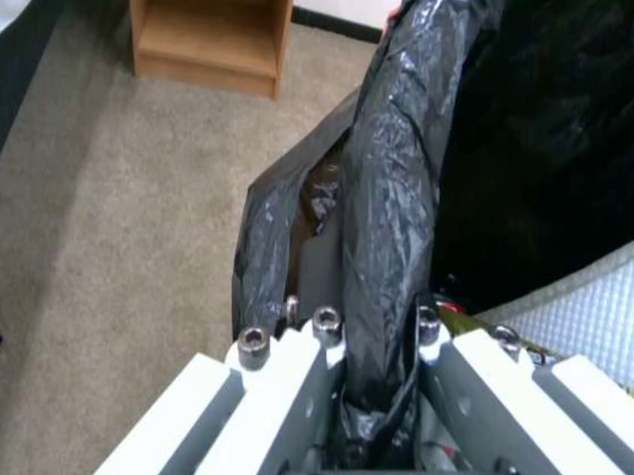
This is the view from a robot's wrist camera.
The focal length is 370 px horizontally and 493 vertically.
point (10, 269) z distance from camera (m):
0.638
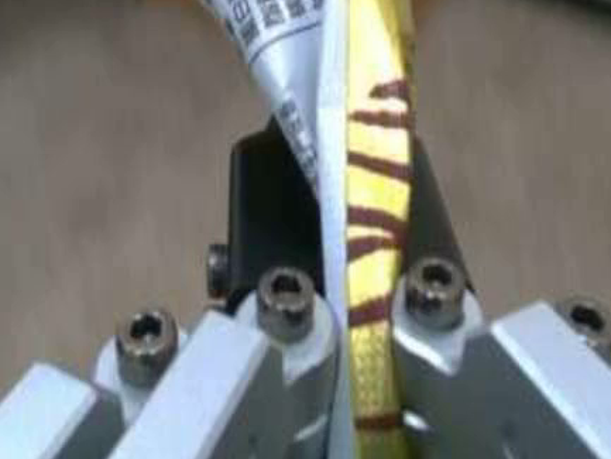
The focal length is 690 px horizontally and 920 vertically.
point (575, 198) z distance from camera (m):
0.893
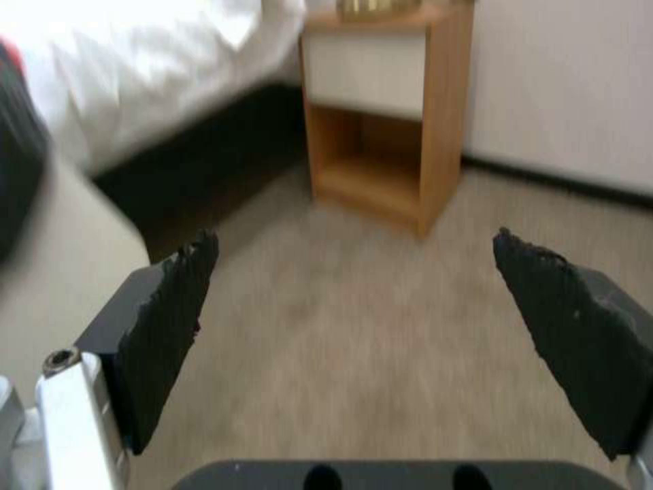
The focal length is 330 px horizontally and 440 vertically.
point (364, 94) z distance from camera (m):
0.868
